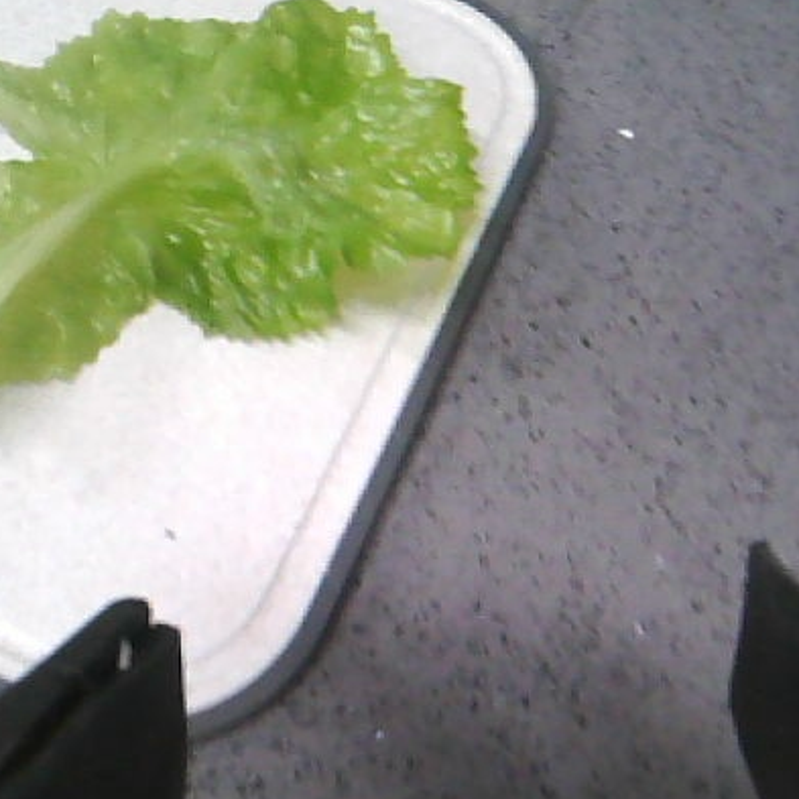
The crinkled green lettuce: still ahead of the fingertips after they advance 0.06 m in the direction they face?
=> Yes
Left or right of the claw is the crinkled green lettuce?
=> Left
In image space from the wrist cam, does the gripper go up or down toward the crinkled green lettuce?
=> Up
